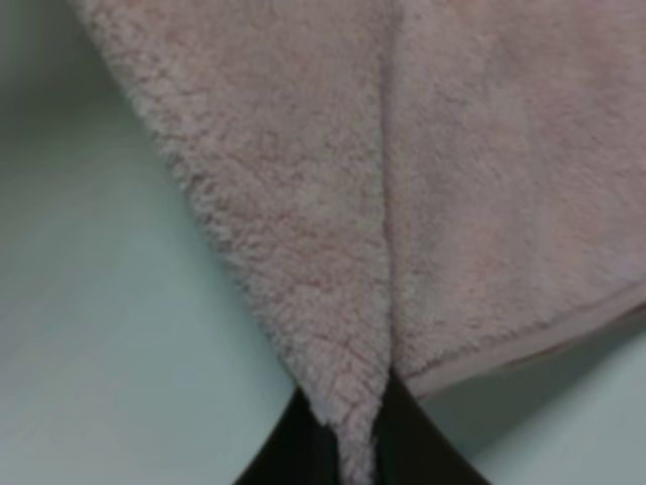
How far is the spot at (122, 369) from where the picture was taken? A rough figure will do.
Roughly 218 millimetres.
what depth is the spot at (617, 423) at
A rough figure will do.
Roughly 218 millimetres.
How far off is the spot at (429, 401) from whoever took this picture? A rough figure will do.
Roughly 217 millimetres.
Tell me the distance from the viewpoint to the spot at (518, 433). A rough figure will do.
Roughly 217 millimetres.
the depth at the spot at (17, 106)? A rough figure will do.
Roughly 223 millimetres.
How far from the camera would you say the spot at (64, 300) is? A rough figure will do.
Roughly 219 millimetres.
